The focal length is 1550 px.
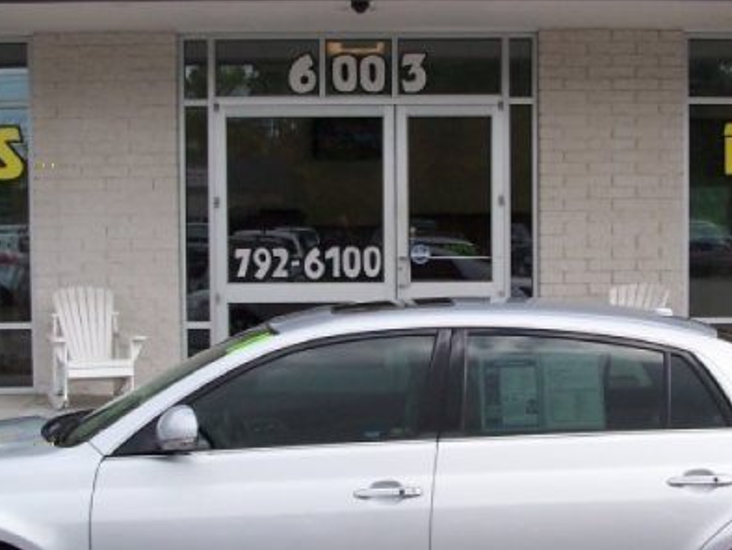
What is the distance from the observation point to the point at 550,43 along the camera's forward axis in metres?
13.9

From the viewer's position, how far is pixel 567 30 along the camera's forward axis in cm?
1390

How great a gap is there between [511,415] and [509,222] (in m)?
8.37

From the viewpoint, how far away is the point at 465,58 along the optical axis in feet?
45.9

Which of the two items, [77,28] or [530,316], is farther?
[77,28]

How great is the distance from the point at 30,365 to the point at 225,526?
913cm

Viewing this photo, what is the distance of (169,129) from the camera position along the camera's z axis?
13.9m

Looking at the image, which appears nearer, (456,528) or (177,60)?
(456,528)

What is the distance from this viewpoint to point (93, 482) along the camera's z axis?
5.59 metres

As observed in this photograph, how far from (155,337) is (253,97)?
233 centimetres

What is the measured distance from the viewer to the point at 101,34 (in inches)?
549

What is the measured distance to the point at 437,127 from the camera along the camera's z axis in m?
14.0

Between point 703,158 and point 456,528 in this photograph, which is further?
point 703,158

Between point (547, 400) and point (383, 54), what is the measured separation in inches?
339

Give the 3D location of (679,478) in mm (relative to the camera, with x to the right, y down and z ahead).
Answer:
(1124, 730, 5503)

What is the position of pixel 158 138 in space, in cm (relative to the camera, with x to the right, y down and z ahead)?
(-184, -121, 1392)

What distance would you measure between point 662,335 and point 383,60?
845 cm

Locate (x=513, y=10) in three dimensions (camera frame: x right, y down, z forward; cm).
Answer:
(122, -219, 1288)

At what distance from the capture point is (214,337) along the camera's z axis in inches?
551

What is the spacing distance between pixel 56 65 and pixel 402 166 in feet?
10.5

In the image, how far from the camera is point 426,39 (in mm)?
13967
